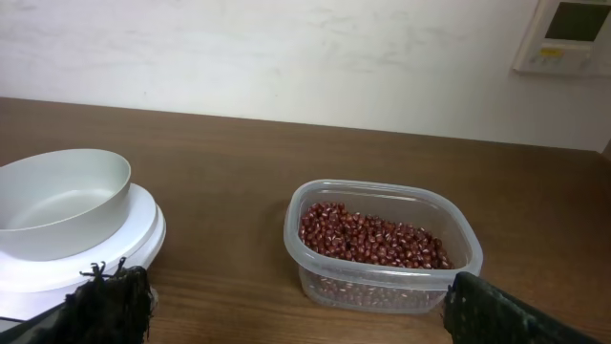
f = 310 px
How far from the tips of my gripper is the bowl seen at <57, 200>?
A) 526 millimeters
B) 326 millimeters
C) 202 millimeters
Answer: B
